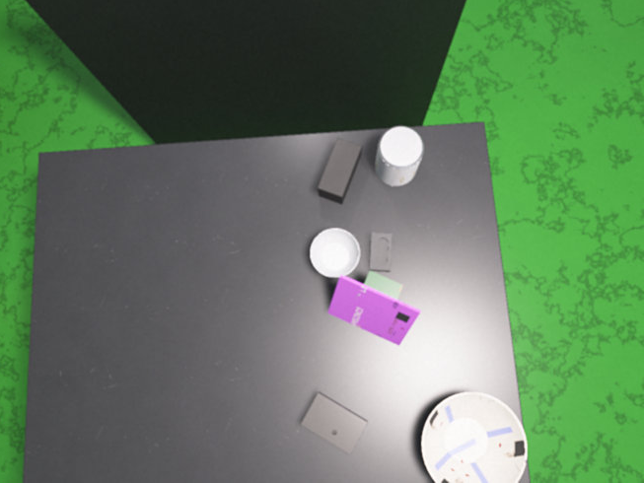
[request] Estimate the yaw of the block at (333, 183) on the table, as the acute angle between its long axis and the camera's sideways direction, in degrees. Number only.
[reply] 69
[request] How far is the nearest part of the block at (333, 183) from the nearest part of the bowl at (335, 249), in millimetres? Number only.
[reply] 53
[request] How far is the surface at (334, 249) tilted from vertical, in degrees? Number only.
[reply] 90
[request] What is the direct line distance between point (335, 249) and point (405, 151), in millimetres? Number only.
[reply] 213
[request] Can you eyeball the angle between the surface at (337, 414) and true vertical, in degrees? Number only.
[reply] 90
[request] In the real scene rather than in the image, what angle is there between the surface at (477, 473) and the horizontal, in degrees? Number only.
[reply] 53
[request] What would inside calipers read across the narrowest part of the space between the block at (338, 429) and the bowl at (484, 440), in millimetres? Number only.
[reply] 93
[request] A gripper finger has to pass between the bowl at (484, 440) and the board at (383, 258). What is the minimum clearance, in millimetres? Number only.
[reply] 225
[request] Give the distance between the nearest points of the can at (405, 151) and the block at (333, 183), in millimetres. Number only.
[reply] 28
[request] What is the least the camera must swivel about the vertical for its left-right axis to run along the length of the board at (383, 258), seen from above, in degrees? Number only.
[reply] 86
